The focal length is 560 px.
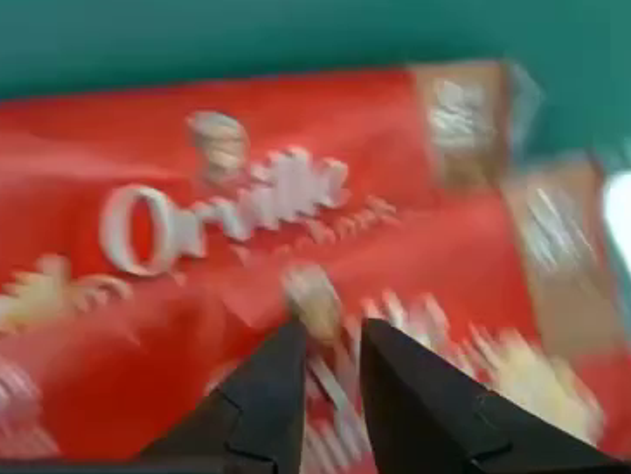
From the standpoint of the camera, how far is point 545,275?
5.04 inches

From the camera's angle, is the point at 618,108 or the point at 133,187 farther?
the point at 618,108

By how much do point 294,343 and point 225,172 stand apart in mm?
40

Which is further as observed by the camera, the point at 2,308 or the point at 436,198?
the point at 436,198

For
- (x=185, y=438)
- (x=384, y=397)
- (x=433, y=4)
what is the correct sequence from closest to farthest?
1. (x=185, y=438)
2. (x=384, y=397)
3. (x=433, y=4)

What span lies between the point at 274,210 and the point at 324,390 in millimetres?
38

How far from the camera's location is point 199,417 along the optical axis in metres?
0.07

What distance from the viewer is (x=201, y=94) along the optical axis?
0.12 m

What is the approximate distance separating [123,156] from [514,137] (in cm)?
9.7

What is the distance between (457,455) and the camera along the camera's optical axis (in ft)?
0.20

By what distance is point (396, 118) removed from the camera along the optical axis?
132 millimetres

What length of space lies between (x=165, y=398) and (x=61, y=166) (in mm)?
48

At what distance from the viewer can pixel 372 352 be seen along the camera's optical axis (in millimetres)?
93

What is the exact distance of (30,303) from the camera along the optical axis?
0.325 feet

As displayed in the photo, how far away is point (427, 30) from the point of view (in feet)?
0.45

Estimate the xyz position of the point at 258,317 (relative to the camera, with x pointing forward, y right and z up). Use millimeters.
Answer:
(109, -11, -16)

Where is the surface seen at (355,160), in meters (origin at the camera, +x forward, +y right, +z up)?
(0.126, 0.009, 0.017)

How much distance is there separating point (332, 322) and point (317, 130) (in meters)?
0.04

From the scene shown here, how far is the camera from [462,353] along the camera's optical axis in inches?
4.64

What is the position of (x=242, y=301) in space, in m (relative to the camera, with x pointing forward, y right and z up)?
(0.108, -0.014, -0.013)

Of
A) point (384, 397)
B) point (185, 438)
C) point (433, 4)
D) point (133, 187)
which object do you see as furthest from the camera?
point (433, 4)

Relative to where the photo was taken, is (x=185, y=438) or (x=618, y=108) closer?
(x=185, y=438)
